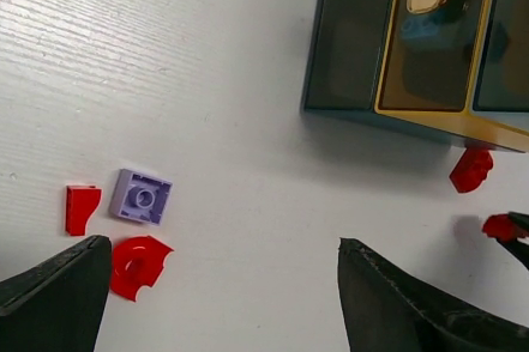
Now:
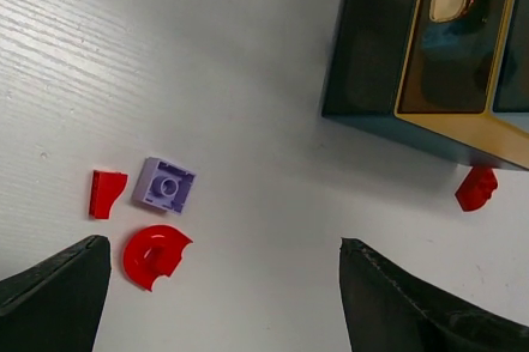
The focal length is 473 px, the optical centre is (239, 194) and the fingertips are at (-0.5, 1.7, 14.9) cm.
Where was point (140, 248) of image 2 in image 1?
[121, 260]
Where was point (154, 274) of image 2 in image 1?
[136, 285]
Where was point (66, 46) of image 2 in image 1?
[27, 61]
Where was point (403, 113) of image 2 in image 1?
[384, 109]
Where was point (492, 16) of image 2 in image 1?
[474, 2]
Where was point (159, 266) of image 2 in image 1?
[141, 277]
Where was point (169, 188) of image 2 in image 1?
[145, 199]
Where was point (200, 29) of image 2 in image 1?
[169, 30]
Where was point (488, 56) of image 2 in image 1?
[469, 49]
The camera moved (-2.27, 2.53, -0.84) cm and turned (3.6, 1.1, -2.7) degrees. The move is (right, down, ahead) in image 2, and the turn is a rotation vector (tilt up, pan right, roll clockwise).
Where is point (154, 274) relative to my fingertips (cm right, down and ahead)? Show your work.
Match in image 1: (136, 285)
Lens distortion: small
With the camera's turn undone = (136, 285) rotated by (-3.6, -1.1, 2.7) degrees = (120, 311)
Disparity in y = 311 - 274 = 37 px
Pixels from centre = 311 - 194 = 117 px
Depth = (focal length · move down - pixels from centre · move ahead) / disparity = (473 · 2.53 - 117 · (-0.84)) / 37 = (1196.69 - (-98.28)) / 37 = 1294.97 / 37 = 35.0 cm
Right of the camera = (x - centre x) · depth / focal length = (154 - 239) · 35.0 / 473 = -6.3 cm
Down from the camera = (y - centre y) · depth / focal length = (274 - 194) · 35.0 / 473 = 5.9 cm
From the fingertips = (right, down, depth) - fingertips = (-6.3, 5.9, 35.0) - (-0.5, 1.7, 14.9) = (-5.8, 4.2, 20.1) cm
Between the fingers? no
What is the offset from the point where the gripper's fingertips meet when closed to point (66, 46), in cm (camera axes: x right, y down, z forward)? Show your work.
Match in image 1: (27, 61)
Lens distortion: small
With the camera's turn undone = (27, 61) rotated by (-3.6, -1.1, 2.7) degrees = (25, 82)
Disparity in x = 25 - 66 = -41 px
Pixels from centre = 25 - 239 = -214 px
Depth = (focal length · move right - pixels from centre · move ahead) / disparity = (473 · (-2.27) - (-214) · (-0.84)) / (-41) = (-1073.71 - 179.76) / (-41) = -1253.47 / (-41) = 30.6 cm
Right of the camera ≈ -11.2 cm
Down from the camera ≈ -9.7 cm
From the fingertips = (right, down, depth) - fingertips = (-11.2, -9.7, 30.6) - (-0.5, 1.7, 14.9) = (-10.7, -11.4, 15.7) cm
Between the fingers? no
